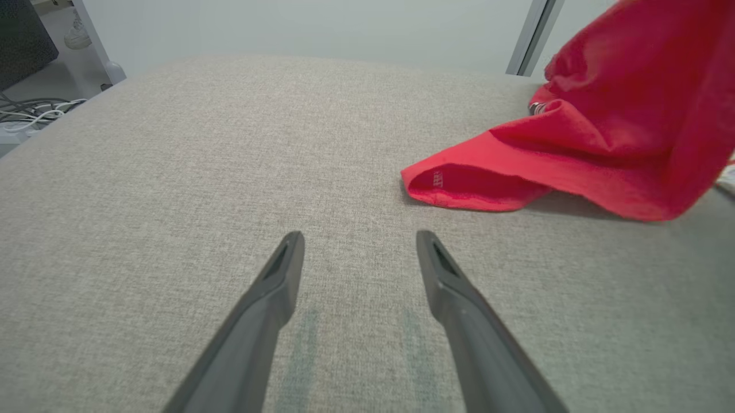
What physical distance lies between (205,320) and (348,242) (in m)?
0.080

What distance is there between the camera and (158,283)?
0.461ft

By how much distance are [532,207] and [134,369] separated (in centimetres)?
23.2

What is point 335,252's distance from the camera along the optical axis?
0.156m

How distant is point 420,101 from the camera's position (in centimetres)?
27.9

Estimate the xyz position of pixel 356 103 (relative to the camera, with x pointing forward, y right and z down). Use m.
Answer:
(0.270, -0.010, -0.111)

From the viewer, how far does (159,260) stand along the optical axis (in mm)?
148

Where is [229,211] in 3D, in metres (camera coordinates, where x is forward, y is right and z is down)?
(0.170, -0.084, -0.004)

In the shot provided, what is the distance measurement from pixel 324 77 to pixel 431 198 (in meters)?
0.224

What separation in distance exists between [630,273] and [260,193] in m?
0.226

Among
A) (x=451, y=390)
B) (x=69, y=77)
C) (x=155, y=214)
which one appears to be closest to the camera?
(x=451, y=390)

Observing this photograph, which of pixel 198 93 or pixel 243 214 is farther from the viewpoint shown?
pixel 198 93

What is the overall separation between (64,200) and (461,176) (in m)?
0.259

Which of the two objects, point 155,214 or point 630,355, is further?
point 155,214

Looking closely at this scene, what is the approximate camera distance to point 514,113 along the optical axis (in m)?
0.272

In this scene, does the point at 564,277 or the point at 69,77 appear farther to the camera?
the point at 69,77

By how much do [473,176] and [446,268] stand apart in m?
0.108

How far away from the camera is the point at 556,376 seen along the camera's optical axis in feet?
0.406

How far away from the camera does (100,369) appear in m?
0.116

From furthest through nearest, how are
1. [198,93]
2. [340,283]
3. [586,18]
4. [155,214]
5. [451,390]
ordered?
[586,18] > [198,93] > [155,214] > [340,283] > [451,390]

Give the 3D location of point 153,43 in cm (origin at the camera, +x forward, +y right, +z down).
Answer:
(64.6, -51.2, -41.8)

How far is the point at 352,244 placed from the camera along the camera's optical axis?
0.159m

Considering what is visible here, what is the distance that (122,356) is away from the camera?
12.0 centimetres
